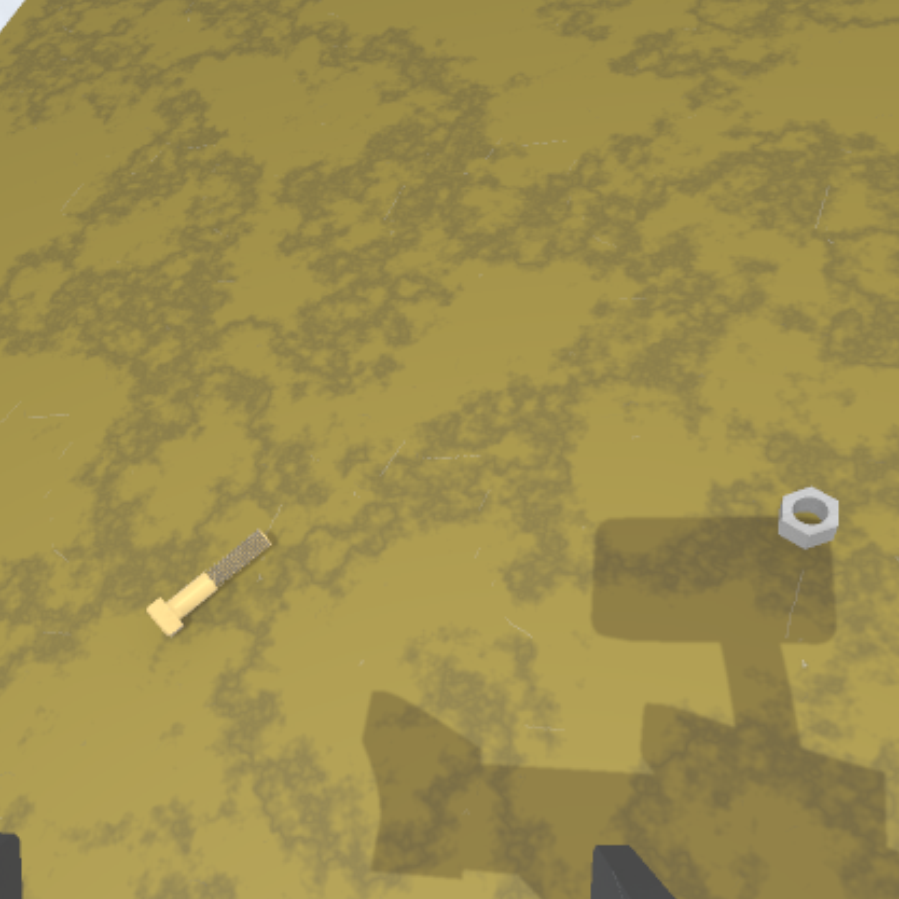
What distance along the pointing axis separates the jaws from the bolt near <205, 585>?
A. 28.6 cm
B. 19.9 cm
B
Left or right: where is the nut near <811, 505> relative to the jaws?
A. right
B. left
A
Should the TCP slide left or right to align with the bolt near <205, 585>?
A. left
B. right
A
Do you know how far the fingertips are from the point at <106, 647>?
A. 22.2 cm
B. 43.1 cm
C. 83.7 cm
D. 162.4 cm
A
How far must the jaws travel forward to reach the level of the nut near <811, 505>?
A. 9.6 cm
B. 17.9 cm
B
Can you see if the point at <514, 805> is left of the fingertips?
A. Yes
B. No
B
